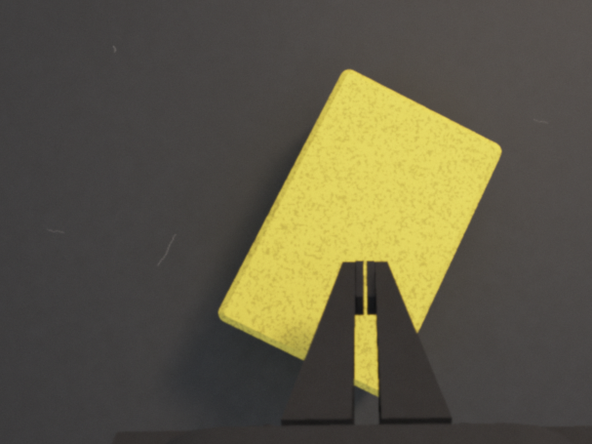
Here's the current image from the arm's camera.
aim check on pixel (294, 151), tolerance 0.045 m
yes

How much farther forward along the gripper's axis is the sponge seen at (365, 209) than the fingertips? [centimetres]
3.1

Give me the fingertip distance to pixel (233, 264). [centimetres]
7.3

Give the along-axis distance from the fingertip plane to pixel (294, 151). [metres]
0.074

